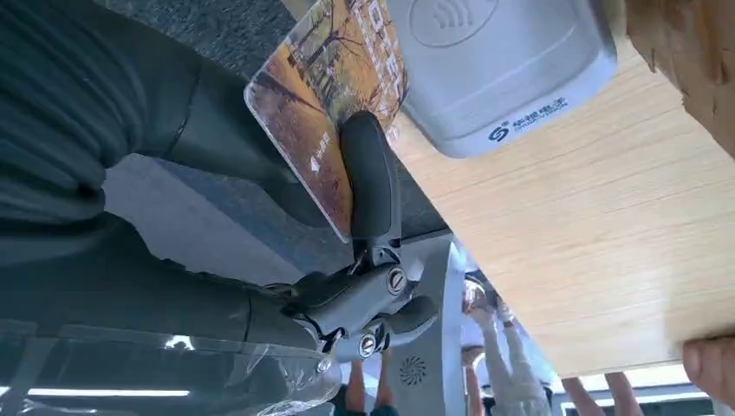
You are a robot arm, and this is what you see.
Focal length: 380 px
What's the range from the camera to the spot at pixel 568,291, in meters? 0.331 m
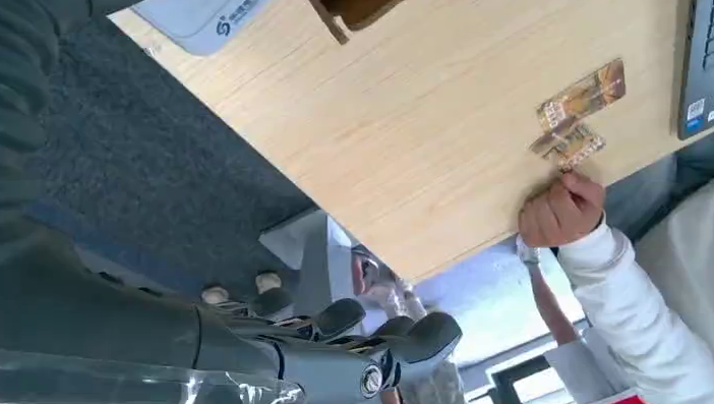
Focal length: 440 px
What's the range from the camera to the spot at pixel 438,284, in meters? 2.253 m
